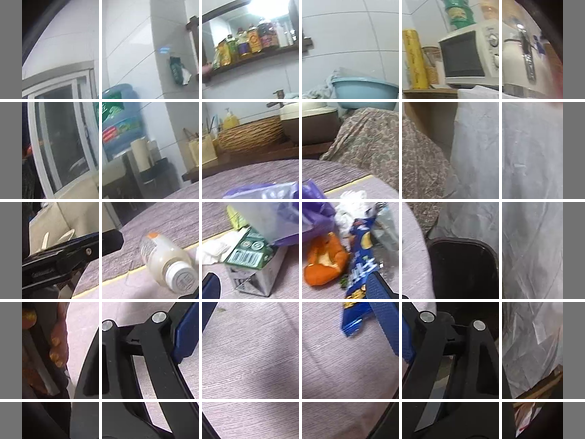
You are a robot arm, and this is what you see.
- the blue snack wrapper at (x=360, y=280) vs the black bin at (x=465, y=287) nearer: blue snack wrapper
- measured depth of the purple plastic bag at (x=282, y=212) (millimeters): 192
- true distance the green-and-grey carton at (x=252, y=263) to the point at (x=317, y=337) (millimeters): 94
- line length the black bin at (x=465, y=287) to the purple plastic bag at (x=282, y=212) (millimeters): 587
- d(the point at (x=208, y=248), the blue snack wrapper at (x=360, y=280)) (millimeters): 213
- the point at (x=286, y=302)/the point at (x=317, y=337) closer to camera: point at (x=317, y=337)
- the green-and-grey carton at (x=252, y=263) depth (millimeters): 196
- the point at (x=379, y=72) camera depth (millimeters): 941
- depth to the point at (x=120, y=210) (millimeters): 925
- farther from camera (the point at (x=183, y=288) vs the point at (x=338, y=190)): point at (x=338, y=190)
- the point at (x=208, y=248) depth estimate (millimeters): 276
